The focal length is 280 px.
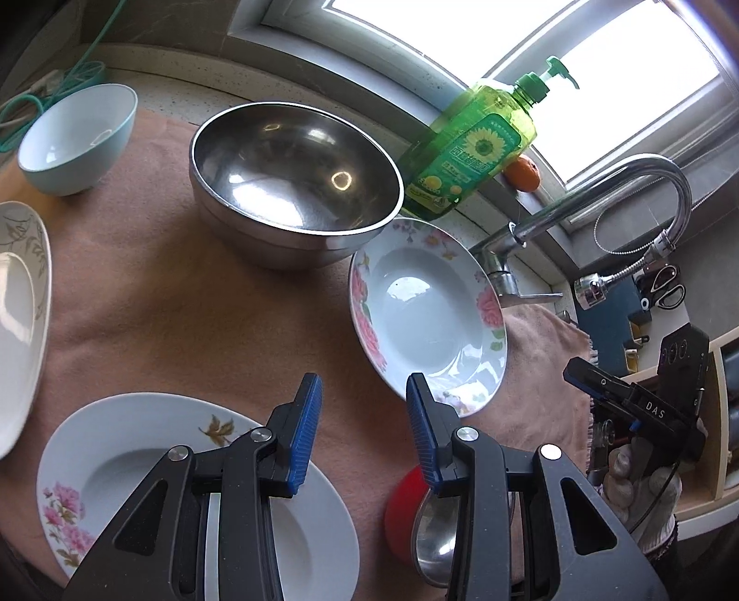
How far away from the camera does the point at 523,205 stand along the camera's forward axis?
419 millimetres

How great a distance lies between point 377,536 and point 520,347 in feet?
0.91

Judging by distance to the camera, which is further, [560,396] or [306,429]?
[560,396]

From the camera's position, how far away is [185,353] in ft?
0.48

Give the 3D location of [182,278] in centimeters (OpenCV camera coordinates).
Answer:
(-11.9, -1.9, 15.8)

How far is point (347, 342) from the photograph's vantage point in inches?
8.10

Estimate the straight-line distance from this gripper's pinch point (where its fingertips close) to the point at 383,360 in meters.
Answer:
0.06

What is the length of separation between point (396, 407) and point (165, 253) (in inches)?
8.01

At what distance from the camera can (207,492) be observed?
62 millimetres

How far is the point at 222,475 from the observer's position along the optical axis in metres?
0.06

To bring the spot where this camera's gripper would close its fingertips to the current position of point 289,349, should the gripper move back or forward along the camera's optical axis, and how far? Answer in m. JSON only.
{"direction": "forward", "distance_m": 0.051}

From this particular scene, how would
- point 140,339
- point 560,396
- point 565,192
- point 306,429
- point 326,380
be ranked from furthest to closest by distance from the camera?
point 565,192
point 560,396
point 326,380
point 140,339
point 306,429

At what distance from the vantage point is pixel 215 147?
146 millimetres

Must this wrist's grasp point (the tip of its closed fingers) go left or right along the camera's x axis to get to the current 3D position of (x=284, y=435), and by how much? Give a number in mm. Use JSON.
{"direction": "left", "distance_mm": 24}

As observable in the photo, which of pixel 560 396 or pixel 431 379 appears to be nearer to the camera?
pixel 431 379

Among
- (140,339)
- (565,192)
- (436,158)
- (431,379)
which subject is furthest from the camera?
(565,192)

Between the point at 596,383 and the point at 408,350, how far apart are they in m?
0.17

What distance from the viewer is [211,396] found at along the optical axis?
0.15 meters

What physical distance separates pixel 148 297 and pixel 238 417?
0.10 metres

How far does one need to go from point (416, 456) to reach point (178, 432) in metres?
0.17

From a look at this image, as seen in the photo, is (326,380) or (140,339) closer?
(140,339)

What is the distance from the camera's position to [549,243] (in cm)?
47.2

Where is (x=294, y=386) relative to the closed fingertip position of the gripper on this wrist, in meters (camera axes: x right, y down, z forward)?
(-0.045, 0.016, 0.044)

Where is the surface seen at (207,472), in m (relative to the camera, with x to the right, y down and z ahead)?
(-0.045, 0.048, 0.063)

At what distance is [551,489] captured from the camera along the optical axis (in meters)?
0.05

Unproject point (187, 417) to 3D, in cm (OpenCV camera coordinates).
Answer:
(-8.9, 5.5, 11.5)

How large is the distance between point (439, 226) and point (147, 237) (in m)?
0.36
